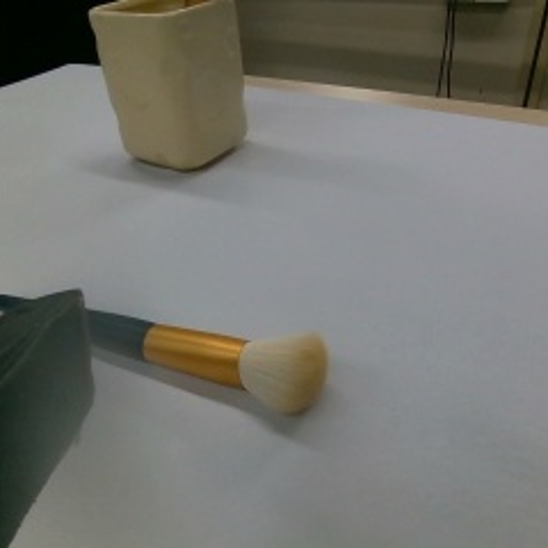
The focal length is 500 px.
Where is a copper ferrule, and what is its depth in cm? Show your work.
Location: (199, 352)
Edges: (190, 373), (198, 332)
Size in pixels = sqrt((198 - 190)^2 + (373 - 332)^2) = 42 px
Actual size ≈ 1.7 cm
Distance = focal length * actual size / size in pixels = 500 * 1.7 / 42 = 20.2 cm
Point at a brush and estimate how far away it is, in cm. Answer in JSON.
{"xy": [277, 368], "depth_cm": 17.7}
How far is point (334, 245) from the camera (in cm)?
27.9
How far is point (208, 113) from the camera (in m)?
0.351
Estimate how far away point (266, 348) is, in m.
0.183
